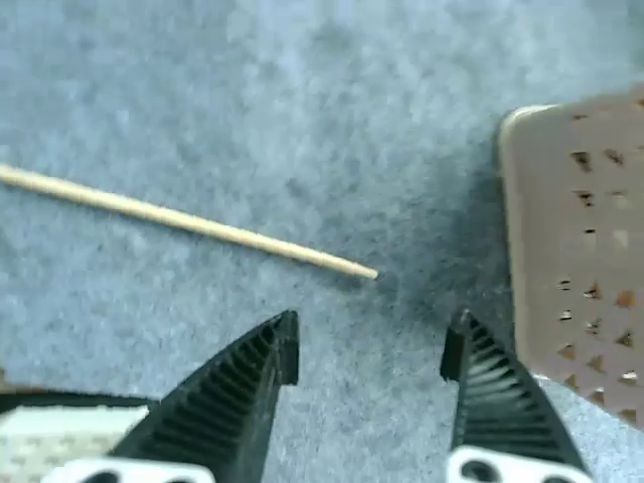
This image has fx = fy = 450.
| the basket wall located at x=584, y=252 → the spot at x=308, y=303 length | 4.7 inches |
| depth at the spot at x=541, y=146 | 7.9 inches |
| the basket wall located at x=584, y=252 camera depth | 7.3 inches |
